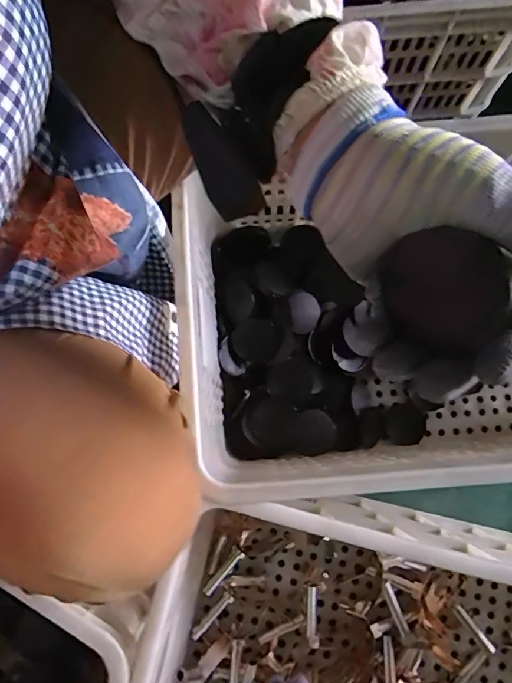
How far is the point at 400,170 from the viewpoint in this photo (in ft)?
0.607

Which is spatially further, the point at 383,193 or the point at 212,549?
the point at 212,549

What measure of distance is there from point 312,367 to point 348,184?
0.424 meters

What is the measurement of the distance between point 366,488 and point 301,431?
190 millimetres

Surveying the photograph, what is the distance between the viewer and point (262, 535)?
2.043ft

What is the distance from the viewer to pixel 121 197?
35.1cm

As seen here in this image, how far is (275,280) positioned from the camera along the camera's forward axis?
0.601 meters

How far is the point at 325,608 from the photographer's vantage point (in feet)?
1.992

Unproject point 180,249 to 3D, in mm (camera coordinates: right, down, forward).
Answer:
(-73, -89, 423)

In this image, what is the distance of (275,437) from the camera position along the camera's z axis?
1.864 ft

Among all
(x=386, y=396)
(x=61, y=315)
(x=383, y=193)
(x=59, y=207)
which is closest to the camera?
(x=383, y=193)

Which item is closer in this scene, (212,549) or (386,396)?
(212,549)

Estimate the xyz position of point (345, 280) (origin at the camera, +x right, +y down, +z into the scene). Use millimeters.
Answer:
(129, -88, 622)

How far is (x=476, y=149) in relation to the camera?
17.3 centimetres

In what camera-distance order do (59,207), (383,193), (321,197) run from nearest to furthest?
(383,193) < (321,197) < (59,207)

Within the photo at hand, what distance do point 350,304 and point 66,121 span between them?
0.433m

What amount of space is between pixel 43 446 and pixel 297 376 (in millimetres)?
392

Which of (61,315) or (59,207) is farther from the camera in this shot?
(61,315)

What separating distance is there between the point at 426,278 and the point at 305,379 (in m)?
0.399

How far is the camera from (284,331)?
0.607 m

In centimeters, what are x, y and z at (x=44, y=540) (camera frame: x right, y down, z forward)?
(-10.9, 10.2, 22.3)

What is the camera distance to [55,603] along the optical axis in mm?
365

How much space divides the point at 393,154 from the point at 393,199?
0.060 ft
